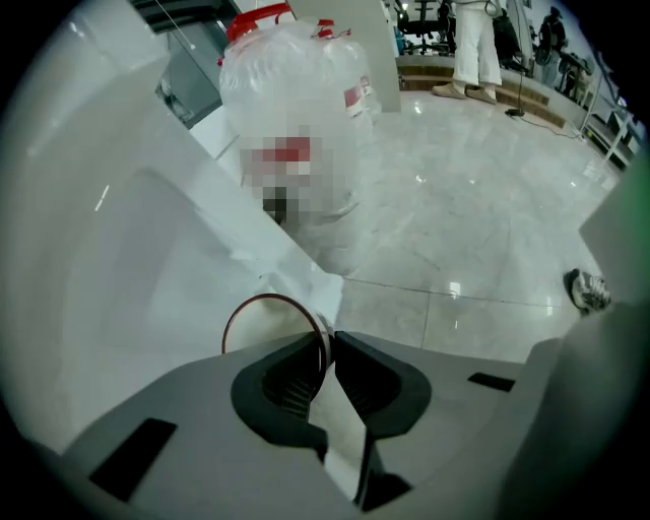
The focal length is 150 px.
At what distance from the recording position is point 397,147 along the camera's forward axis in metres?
0.53

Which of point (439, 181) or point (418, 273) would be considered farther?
point (439, 181)

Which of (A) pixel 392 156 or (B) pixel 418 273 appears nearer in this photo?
(B) pixel 418 273

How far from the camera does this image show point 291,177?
358mm

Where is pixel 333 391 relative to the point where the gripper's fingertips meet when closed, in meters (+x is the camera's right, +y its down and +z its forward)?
(0.012, 0.242, 0.163)

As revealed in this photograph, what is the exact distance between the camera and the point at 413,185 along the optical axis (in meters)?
0.42

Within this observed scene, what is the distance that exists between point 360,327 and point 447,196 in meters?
0.44

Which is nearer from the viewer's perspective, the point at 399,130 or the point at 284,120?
the point at 284,120

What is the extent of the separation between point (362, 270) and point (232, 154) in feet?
1.52

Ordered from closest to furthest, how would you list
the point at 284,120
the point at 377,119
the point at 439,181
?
the point at 284,120
the point at 439,181
the point at 377,119

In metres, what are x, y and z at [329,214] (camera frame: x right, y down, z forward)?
(0.016, -0.131, 0.458)

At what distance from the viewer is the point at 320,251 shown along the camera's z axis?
43.2cm

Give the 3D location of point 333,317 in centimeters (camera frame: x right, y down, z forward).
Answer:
(1.9, 12.7, 30.9)

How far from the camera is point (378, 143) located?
57.5 cm

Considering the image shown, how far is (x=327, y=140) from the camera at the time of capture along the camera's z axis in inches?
11.53

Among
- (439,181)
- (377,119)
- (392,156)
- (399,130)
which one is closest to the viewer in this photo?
(439,181)

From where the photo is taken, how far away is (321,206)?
0.44 m

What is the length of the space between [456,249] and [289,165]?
0.45 meters

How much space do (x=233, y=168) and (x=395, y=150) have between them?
600 mm

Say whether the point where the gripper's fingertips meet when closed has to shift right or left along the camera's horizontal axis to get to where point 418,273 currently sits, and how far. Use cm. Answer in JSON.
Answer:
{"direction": "right", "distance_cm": 20.7}

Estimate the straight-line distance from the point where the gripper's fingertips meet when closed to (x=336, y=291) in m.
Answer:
0.21

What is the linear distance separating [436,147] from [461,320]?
64.5 cm

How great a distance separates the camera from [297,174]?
0.35 m

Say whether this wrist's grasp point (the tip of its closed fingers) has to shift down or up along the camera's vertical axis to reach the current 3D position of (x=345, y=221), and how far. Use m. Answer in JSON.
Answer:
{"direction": "up", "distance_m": 0.159}

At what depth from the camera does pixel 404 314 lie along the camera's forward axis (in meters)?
0.29

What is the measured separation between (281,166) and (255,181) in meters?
0.14

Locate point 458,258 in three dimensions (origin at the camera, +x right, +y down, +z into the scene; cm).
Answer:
(31.6, 0.2, 29.3)
